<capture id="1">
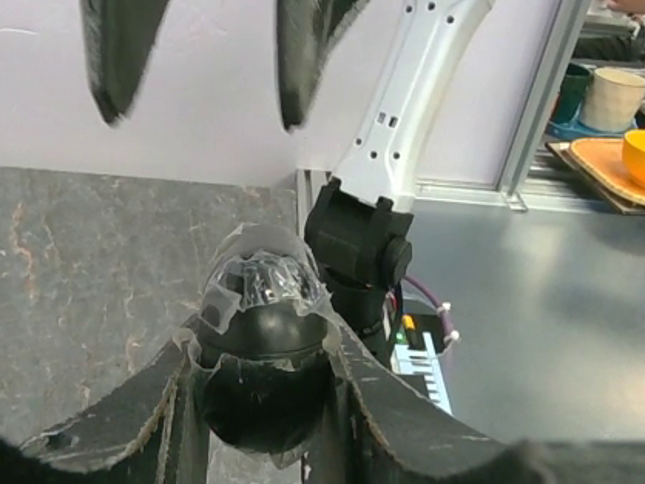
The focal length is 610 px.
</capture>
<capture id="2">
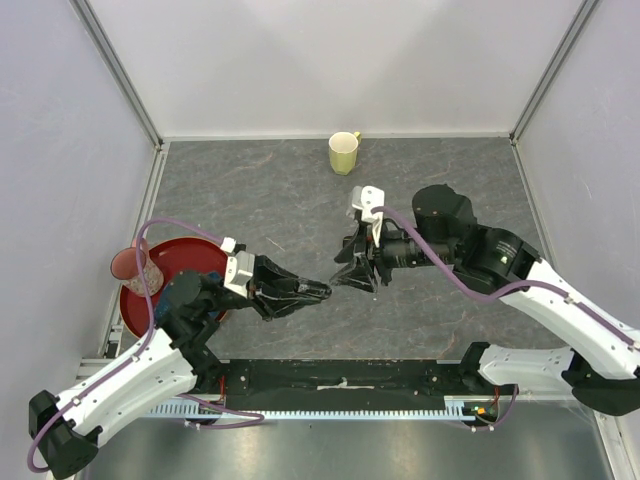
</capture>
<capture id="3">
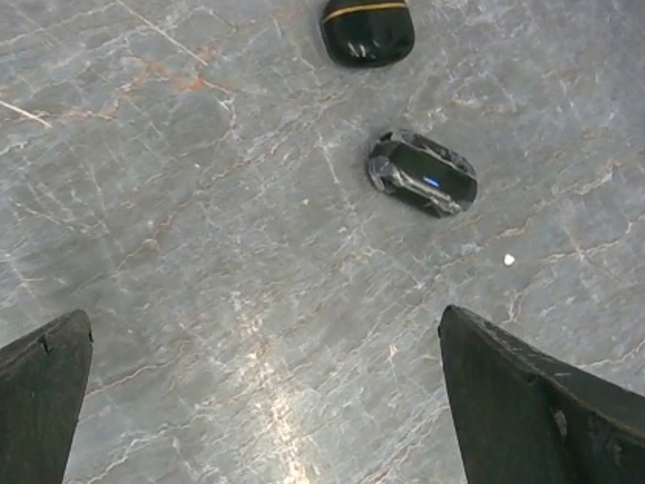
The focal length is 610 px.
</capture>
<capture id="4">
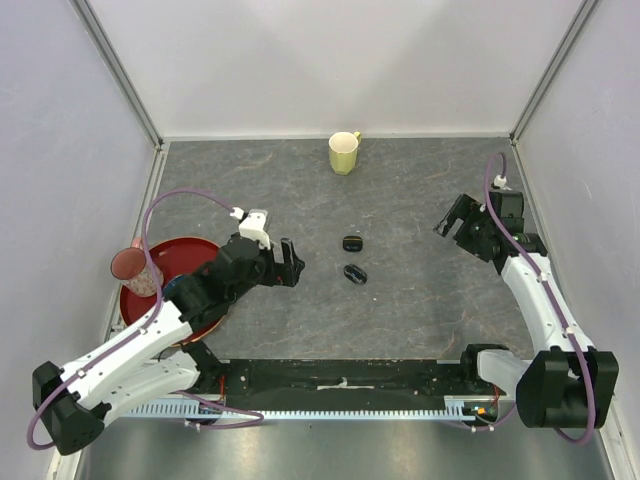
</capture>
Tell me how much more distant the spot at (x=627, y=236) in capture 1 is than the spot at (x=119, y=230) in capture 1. 14 centimetres.
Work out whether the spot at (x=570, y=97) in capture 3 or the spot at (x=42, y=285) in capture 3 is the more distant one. The spot at (x=570, y=97) in capture 3.
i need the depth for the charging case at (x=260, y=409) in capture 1 9 centimetres.
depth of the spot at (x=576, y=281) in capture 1 72 centimetres.
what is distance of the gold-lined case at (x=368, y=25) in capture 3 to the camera 34 centimetres.
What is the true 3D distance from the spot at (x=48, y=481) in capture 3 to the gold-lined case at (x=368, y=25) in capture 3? 29 centimetres.
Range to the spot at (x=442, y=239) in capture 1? 75 centimetres.
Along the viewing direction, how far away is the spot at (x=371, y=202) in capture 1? 50 centimetres.
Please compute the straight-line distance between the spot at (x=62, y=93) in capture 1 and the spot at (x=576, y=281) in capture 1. 67 centimetres.
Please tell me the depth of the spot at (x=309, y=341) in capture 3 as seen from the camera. 33 centimetres.
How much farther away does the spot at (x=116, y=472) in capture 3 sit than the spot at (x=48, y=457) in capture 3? 16 centimetres.
